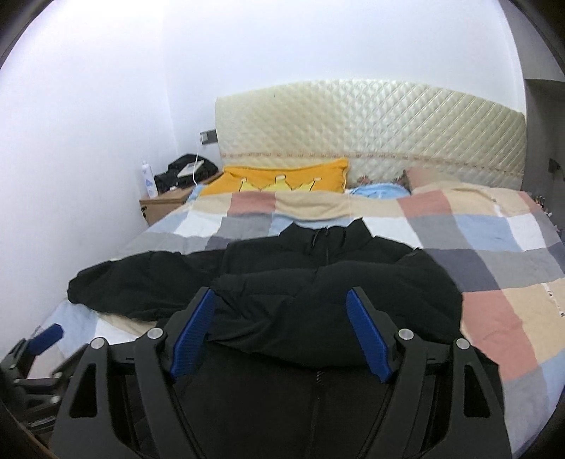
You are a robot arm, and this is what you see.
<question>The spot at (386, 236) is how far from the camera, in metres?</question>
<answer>0.560 metres</answer>
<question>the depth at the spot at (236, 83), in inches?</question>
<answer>38.9 inches</answer>
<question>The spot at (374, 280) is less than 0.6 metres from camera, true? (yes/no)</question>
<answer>Yes</answer>
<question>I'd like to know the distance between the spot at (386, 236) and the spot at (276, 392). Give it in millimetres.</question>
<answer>492 millimetres</answer>
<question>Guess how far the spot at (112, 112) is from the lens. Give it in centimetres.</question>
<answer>81.9 centimetres</answer>
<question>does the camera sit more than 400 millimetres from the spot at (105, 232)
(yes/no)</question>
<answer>Yes</answer>
